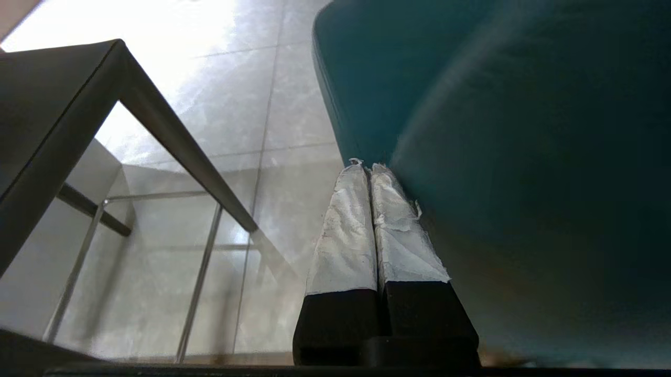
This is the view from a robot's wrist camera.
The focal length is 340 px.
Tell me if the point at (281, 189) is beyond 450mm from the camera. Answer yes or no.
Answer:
yes
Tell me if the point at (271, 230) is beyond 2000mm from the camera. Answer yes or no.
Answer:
no
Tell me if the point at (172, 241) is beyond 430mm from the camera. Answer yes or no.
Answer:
yes
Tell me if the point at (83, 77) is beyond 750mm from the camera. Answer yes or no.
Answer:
no
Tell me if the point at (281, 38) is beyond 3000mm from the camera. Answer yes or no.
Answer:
no
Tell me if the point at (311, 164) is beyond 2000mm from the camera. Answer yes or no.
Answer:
no
